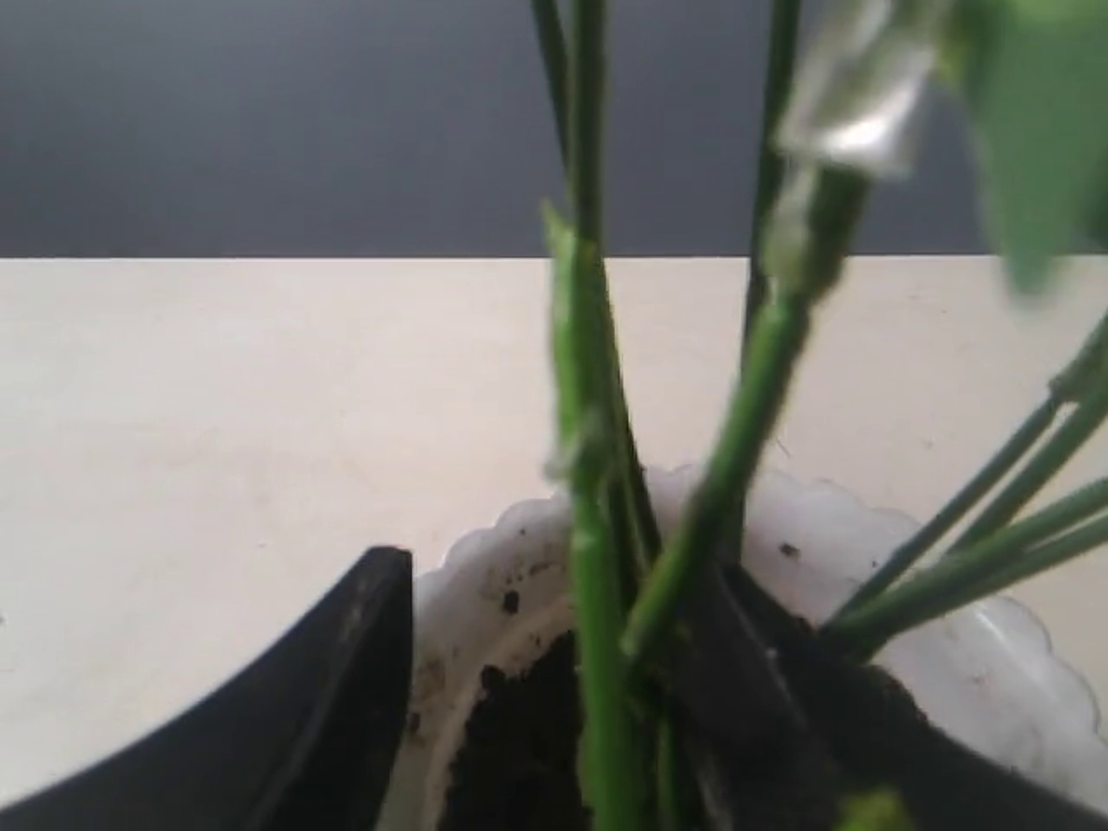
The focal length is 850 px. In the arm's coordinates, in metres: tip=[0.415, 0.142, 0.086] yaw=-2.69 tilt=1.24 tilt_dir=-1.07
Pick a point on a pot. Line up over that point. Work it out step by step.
Pot: at (487, 589)
Spot straight below the gripper: below the picture
Offset right in the picture ≈ -0.019 m
Offset up in the picture ≈ 0.040 m
Picture right, in the arm's axes = (cos(yaw), sin(yaw)) = (cos(-2.69), sin(-2.69)) = (-0.900, -0.436)
Picture up, in the arm's axes = (-sin(yaw), cos(yaw)) = (0.436, -0.900)
Move = offset right × picture right + offset up × picture up = -0.019 × (-0.900, -0.436) + 0.040 × (0.436, -0.900) = (0.035, -0.028) m
New position = tip + move = (0.415, 0.142) + (0.035, -0.028) = (0.450, 0.114) m
Distance to move = √(0.035² + (-0.028)²) = 0.045 m
Lined up already (within 0.02 m)? 0.045 ≥ 0.02, so no
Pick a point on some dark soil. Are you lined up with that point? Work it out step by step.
Dark soil: at (520, 743)
Spot straight below the gripper: below the picture
Offset right in the picture ≈ -0.014 m
Offset up in the picture ≈ 0.015 m
Picture right, in the arm's axes = (cos(yaw), sin(yaw)) = (cos(-2.69), sin(-2.69)) = (-0.900, -0.436)
Picture up, in the arm's axes = (-sin(yaw), cos(yaw)) = (0.436, -0.900)
Move = offset right × picture right + offset up × picture up = -0.014 × (-0.900, -0.436) + 0.015 × (0.436, -0.900) = (0.019, -0.007) m
New position = tip + move = (0.415, 0.142) + (0.019, -0.007) = (0.434, 0.135) m
Distance to move = √(0.019² + (-0.007)²) = 0.02025 m
Lined up (within 0.02 m)? 0.02025 ≥ 0.02, so no
